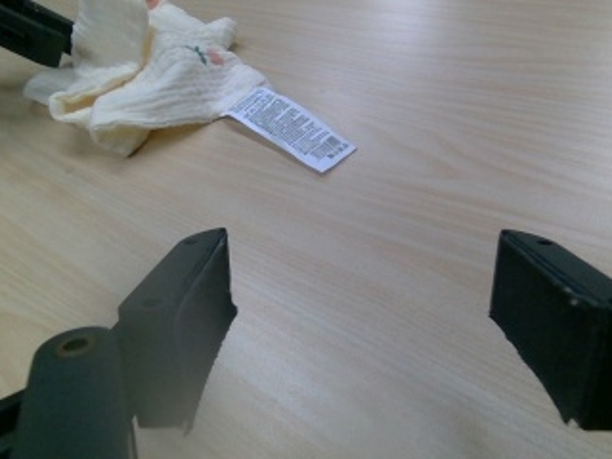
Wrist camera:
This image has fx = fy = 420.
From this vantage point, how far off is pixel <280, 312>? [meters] From where the picture was taken, pixel <280, 312> is about 0.162 m away.
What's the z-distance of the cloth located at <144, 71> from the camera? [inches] From where the picture was taken, the cloth located at <144, 71> is about 10.6 in away.
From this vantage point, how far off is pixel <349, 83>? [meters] In this image, the depth of pixel <349, 83> is roughly 0.268 m.
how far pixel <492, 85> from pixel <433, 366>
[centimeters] The vector from pixel <492, 85> to pixel <433, 366> has a length of 18.2 cm.
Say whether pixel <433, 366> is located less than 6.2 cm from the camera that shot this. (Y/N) N
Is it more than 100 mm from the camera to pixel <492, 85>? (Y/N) Y
